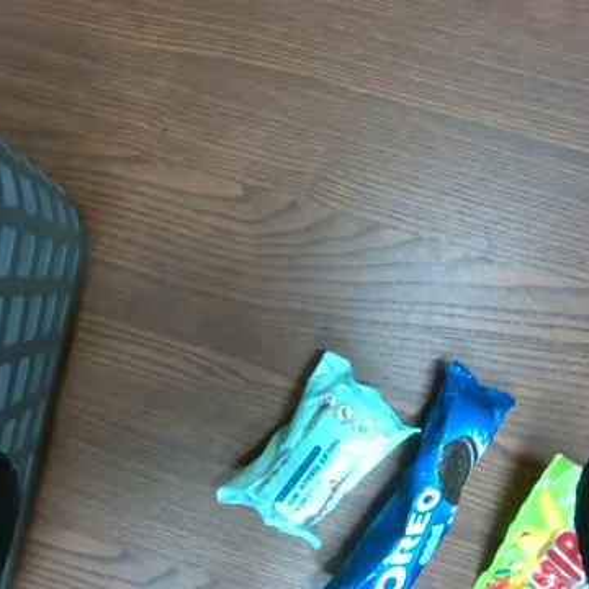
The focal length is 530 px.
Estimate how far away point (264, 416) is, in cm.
39.3
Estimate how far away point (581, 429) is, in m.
0.39
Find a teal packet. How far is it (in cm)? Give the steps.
Position in the image: (344, 431)
Opposite edges: (268, 524), (373, 389)
Size in the image = √((373 - 268)² + (524 - 389)²) = 171 px
True size ≈ 11.6 cm
Depth = focal length · true size / size in the image = 530 · 11.6 / 171 = 36.0 cm
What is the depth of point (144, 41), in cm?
39.3
